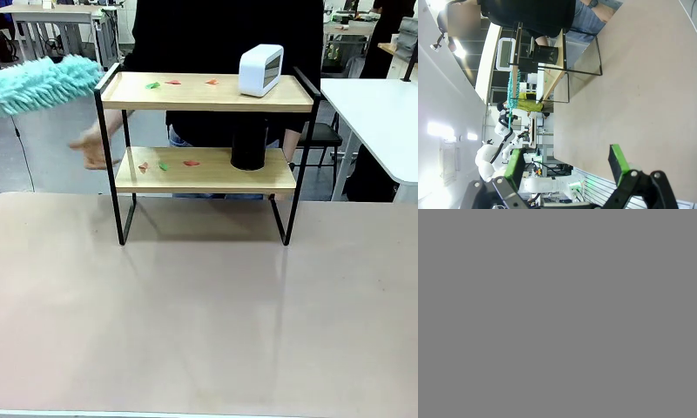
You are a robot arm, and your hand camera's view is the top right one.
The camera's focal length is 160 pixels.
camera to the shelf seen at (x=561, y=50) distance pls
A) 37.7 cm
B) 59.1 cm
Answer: B) 59.1 cm
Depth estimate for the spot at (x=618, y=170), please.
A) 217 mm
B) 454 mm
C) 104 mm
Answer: C) 104 mm
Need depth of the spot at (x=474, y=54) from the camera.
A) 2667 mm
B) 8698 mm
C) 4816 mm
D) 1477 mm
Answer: C) 4816 mm
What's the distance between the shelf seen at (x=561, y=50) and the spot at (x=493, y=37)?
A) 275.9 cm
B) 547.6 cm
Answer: B) 547.6 cm
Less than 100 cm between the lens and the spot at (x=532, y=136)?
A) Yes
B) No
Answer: B) No
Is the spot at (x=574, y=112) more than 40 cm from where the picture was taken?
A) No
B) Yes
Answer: B) Yes
